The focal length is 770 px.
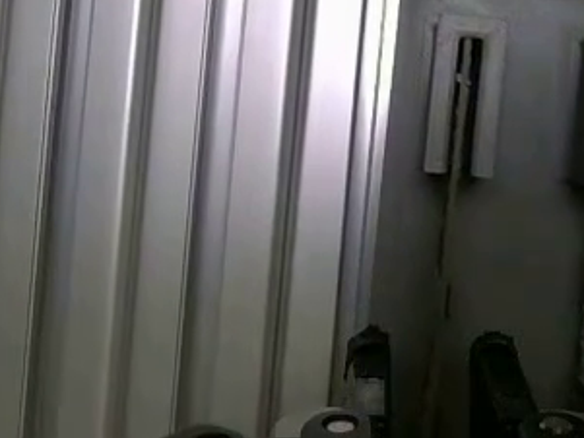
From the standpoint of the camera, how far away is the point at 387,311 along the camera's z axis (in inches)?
7.51

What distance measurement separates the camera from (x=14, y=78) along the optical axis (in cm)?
20.4

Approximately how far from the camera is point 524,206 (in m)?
0.18

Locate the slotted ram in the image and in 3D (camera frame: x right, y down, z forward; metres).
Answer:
(447, 247), at (0.038, 0.007, 0.184)

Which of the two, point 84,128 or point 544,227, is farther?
point 84,128

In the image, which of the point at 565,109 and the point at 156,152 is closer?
the point at 565,109

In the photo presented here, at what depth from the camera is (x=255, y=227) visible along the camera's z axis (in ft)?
0.65

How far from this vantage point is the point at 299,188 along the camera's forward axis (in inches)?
7.75

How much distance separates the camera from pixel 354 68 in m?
0.19

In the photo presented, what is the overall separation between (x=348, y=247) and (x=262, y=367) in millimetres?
38

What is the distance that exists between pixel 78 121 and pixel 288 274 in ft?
0.22

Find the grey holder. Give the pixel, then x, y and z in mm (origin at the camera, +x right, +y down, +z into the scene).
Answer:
[524, 247], at (57, 7, 183)

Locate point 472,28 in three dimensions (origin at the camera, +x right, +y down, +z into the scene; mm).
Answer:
(39, -41, 158)

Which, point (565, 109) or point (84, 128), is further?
point (84, 128)

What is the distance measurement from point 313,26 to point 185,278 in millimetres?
73

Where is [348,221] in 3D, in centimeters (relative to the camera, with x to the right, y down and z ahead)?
(1.5, 0.1, 19.7)

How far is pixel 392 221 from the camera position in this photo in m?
0.19

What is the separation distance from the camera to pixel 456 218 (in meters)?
0.18

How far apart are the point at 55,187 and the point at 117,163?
19mm
